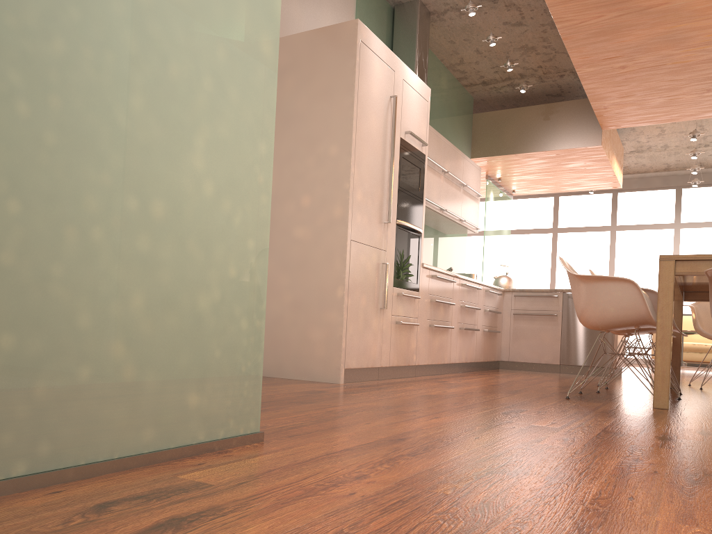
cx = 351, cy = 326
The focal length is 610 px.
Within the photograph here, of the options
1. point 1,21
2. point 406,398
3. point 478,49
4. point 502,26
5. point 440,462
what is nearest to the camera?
point 1,21

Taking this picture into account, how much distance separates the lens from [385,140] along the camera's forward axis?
166 inches

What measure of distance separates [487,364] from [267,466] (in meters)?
5.32

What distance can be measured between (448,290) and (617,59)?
8.07 feet

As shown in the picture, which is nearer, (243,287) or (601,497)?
(601,497)

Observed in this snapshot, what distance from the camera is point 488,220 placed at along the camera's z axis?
28.5 ft

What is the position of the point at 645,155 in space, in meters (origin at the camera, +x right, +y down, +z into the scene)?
(4.72, -2.74, 9.84)

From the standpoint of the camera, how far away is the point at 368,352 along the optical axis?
4.11m

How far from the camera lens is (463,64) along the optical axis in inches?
271

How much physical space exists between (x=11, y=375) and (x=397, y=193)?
11.8 feet

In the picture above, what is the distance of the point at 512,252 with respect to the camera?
39.2ft

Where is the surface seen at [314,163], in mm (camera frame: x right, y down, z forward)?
(-237, -1047, 3947)

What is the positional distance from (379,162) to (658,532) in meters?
3.43

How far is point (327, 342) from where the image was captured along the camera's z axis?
12.6 ft

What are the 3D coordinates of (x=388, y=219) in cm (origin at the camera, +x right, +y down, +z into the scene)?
(25, -74, 422)

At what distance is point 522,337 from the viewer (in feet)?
22.1

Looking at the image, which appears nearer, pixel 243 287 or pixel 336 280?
pixel 243 287

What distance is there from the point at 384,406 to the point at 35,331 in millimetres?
1788

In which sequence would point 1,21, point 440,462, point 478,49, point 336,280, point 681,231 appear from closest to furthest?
point 1,21
point 440,462
point 336,280
point 478,49
point 681,231

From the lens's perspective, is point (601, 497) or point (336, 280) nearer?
point (601, 497)

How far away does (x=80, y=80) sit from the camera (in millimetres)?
1196

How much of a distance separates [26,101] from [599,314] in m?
3.16

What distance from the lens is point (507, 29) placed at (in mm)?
6077
